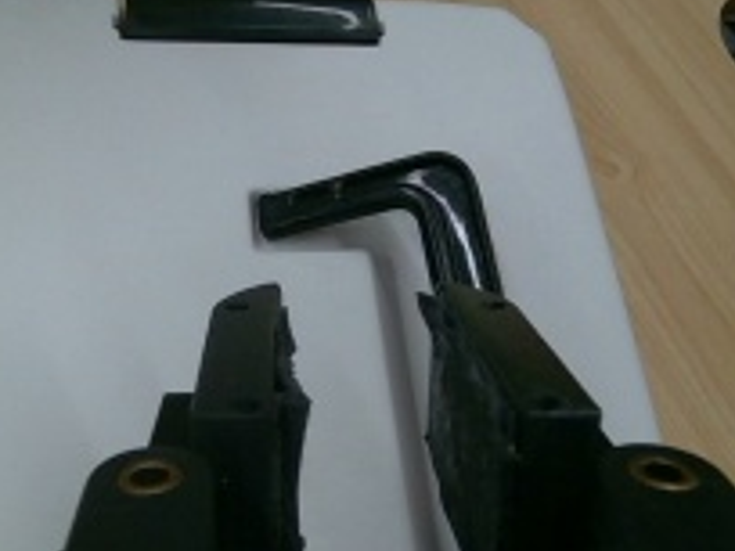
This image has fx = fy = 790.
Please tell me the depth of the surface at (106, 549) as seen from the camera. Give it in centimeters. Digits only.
6.1
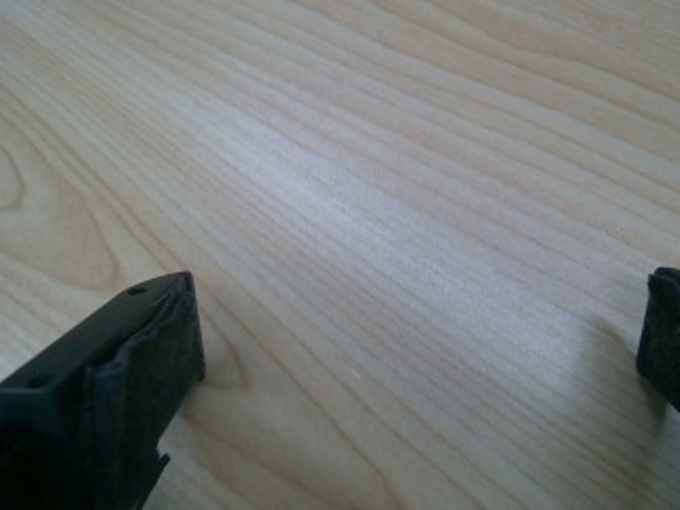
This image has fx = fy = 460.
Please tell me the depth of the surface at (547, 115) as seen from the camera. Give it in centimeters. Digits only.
12.4
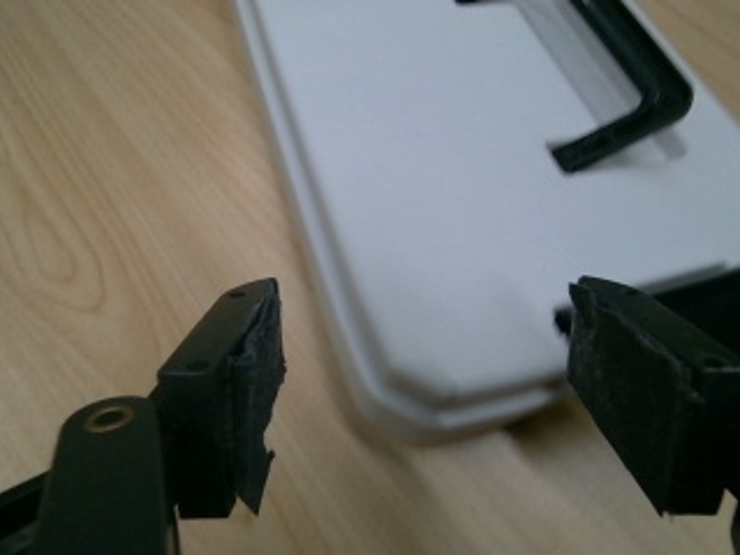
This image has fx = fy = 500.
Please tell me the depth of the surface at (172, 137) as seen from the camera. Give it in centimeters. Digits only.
18.9
